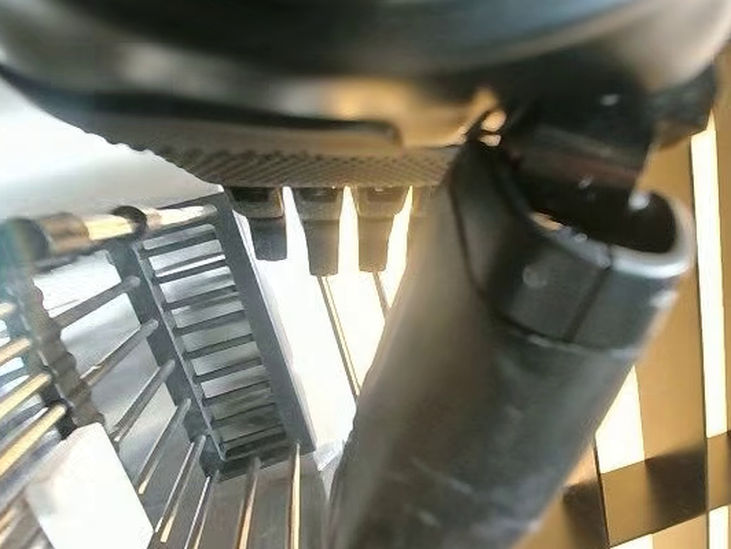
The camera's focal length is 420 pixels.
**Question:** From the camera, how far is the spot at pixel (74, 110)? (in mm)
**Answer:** 62 millimeters.

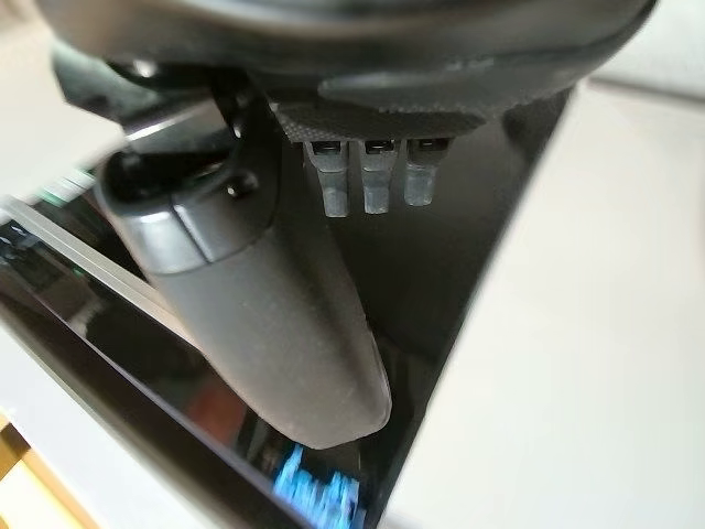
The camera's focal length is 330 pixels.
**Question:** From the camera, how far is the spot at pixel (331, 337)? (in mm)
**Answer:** 79 millimeters.

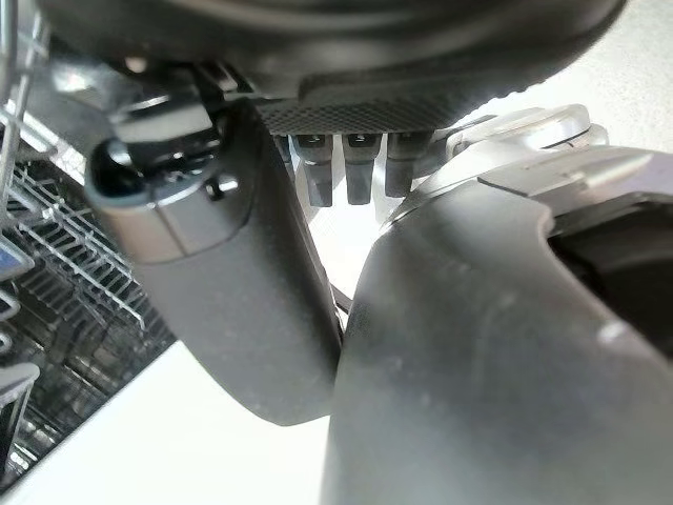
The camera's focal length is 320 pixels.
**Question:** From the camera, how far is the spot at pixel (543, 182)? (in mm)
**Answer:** 83 millimeters.

